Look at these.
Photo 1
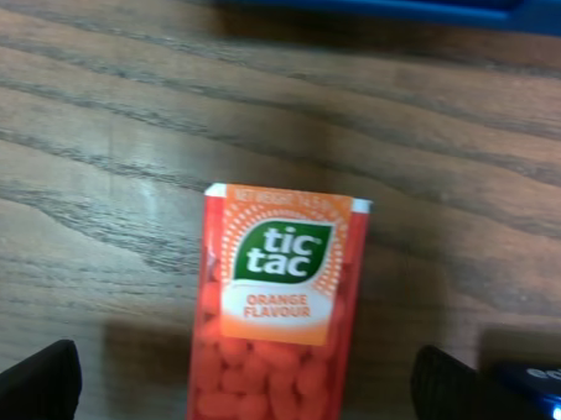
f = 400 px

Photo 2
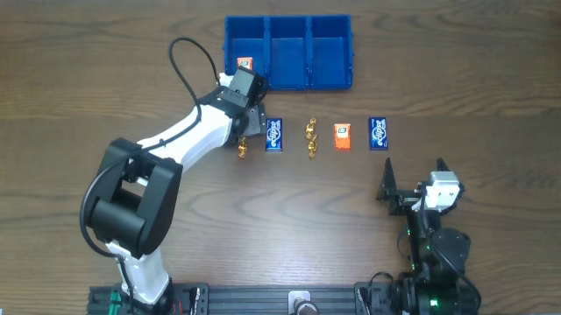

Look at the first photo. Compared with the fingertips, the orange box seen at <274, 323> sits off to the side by 8mm right.
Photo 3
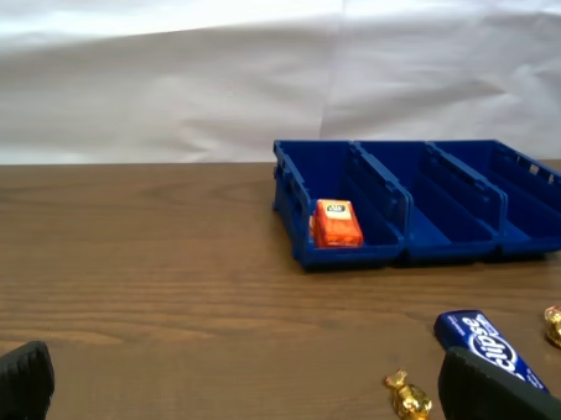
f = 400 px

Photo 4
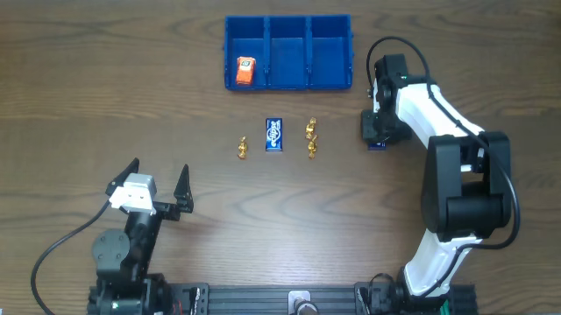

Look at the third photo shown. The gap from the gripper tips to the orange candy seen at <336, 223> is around 312mm.
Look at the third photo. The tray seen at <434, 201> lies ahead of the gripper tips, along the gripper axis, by 380mm.
